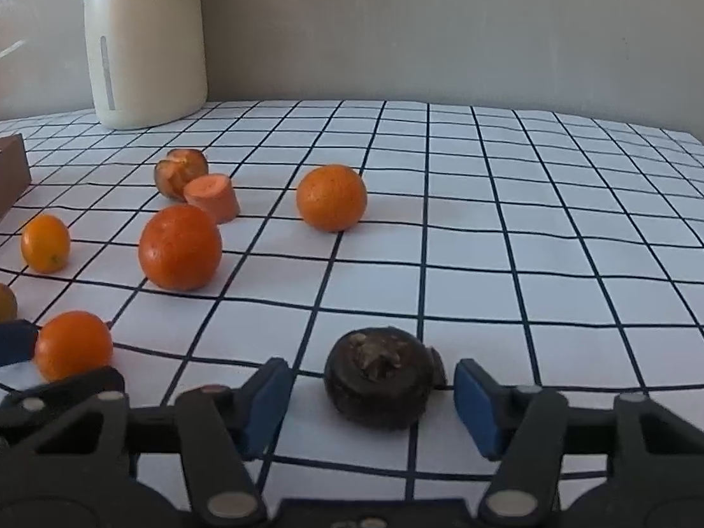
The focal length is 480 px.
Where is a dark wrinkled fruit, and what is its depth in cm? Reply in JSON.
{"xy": [380, 374], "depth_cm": 13.7}
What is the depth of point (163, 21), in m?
0.397
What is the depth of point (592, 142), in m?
0.418
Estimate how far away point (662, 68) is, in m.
0.455
